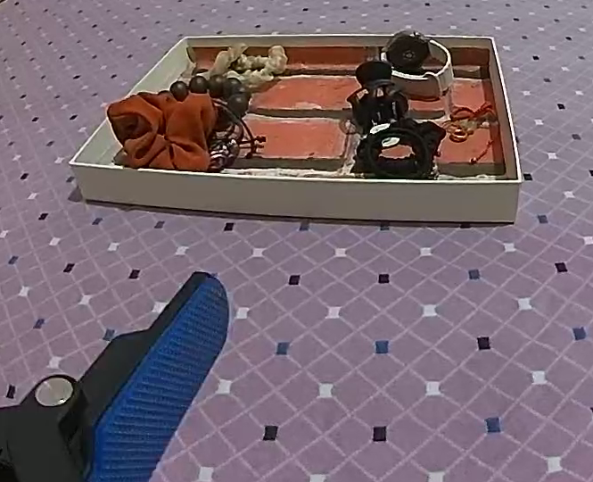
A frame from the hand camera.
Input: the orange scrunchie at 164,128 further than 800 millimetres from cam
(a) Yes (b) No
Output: (b) No
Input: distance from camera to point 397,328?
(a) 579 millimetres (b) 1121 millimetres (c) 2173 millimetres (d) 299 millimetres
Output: (d) 299 millimetres
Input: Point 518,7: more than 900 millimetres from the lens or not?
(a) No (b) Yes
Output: (a) No
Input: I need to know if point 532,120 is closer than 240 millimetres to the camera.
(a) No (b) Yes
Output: (a) No
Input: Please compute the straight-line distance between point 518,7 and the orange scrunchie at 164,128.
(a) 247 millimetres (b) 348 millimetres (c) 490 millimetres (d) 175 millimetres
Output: (c) 490 millimetres
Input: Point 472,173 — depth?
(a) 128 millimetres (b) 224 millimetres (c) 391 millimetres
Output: (c) 391 millimetres
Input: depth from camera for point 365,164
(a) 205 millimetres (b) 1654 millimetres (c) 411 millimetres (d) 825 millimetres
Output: (c) 411 millimetres
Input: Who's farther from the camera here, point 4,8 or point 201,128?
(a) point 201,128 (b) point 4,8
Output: (b) point 4,8
